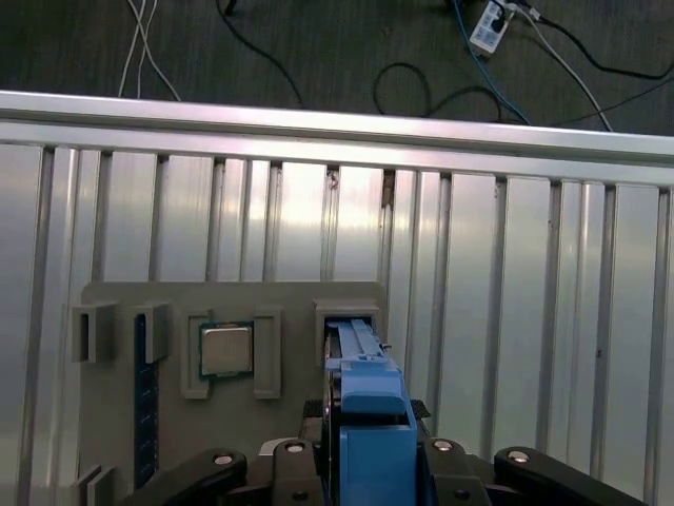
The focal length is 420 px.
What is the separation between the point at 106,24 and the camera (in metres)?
1.14

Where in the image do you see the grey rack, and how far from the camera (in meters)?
(285, 302), 0.282 meters

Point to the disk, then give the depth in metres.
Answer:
[374, 411], 0.119 metres

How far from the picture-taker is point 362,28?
3.764 feet

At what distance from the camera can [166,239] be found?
29.3cm

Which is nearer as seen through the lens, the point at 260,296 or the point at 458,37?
the point at 260,296

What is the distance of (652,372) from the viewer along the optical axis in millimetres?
298

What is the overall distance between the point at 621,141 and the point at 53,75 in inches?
53.72

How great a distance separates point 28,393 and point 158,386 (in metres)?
0.10

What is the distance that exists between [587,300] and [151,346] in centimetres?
29.9

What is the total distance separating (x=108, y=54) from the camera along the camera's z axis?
1.14 meters

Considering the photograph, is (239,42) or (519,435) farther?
(239,42)

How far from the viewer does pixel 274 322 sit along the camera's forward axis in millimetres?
276

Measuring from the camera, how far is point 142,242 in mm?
292

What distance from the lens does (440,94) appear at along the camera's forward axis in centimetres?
114.9

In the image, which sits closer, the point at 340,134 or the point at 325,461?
the point at 325,461

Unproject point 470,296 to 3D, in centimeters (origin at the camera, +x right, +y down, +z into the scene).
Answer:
(9.6, 2.8, 29.6)

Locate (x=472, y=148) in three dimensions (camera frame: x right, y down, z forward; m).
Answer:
(0.101, -0.080, 0.305)

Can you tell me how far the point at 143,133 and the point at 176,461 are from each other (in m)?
0.23
